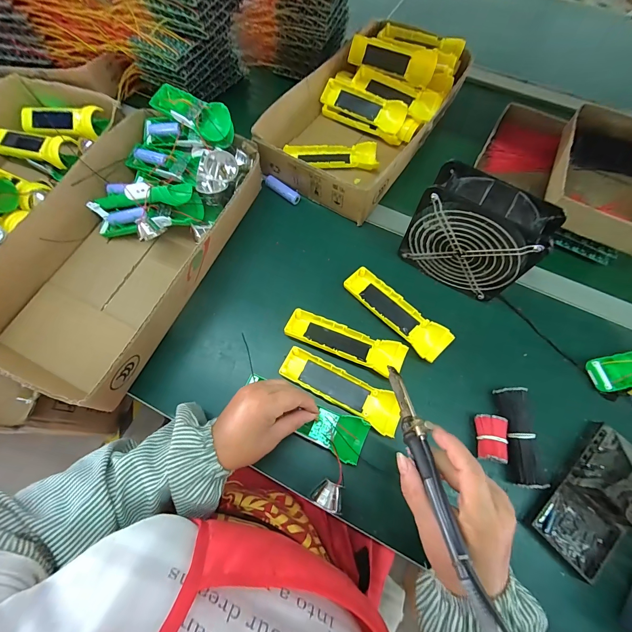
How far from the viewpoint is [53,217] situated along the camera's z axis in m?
0.444

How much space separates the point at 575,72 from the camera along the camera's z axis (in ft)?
2.953

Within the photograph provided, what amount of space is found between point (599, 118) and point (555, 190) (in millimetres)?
168

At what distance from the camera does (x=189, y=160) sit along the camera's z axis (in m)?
0.465

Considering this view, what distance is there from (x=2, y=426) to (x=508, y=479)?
1004 mm

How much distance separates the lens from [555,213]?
1.118 feet

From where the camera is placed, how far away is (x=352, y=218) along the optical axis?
48.9 cm

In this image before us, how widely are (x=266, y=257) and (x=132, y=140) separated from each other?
28.3 centimetres

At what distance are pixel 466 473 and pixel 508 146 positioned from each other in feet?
1.897

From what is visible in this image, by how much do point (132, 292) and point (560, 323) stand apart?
731 mm

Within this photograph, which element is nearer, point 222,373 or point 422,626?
point 422,626

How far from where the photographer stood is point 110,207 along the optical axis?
0.483 meters

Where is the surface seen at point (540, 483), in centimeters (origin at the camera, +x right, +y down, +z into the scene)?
(25.0, 18.7, 34.8)

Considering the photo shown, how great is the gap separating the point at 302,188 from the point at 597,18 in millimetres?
993

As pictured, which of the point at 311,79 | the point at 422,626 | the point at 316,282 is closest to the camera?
the point at 422,626

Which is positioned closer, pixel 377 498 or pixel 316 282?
pixel 377 498

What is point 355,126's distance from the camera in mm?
565

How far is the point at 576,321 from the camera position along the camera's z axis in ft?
1.765

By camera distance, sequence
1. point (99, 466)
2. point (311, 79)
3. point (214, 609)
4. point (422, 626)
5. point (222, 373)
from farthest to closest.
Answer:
point (311, 79), point (222, 373), point (99, 466), point (422, 626), point (214, 609)

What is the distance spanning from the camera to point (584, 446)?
1.254 feet

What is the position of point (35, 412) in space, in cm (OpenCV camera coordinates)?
(-67.2, 23.1, 74.6)

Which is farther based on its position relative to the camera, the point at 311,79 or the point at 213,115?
the point at 311,79

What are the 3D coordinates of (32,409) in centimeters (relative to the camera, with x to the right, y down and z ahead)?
(-66.8, 22.0, 73.4)
